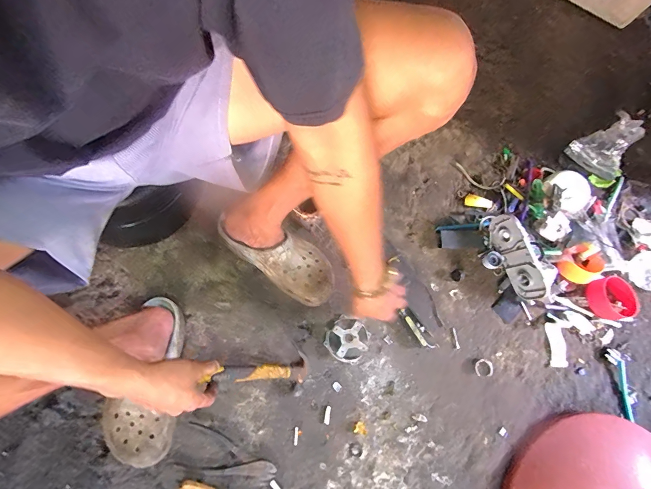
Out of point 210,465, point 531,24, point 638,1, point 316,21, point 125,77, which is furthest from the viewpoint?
point 531,24

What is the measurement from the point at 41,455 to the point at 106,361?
39.8cm

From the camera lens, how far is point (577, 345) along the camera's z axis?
70.4 centimetres

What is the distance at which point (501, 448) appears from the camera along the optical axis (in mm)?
632

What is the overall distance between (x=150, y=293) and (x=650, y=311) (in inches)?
41.65

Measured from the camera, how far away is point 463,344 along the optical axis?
0.696m

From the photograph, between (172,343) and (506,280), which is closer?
(172,343)

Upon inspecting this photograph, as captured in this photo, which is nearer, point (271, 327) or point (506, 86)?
point (271, 327)

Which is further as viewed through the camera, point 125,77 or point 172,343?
point 172,343

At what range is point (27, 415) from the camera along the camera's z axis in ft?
1.917

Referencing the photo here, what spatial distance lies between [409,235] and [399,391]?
32.7 centimetres

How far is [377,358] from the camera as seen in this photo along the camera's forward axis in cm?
67.6

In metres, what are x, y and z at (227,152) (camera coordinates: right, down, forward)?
(-0.143, -0.134, 0.491)

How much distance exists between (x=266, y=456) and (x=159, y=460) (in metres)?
0.178

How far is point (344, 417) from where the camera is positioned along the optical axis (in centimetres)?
63.2

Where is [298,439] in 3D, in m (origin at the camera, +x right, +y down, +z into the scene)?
(-0.049, 0.358, 0.619)

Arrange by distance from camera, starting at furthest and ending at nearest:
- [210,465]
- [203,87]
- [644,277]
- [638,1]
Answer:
[638,1], [644,277], [210,465], [203,87]

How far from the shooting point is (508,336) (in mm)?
710

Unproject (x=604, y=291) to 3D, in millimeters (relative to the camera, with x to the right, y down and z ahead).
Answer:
(585, 98, 706)

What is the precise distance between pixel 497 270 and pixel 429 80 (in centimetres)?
53.2

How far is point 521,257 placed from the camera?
0.694 metres

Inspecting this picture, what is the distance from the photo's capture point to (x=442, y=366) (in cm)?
67.5

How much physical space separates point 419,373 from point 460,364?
87mm
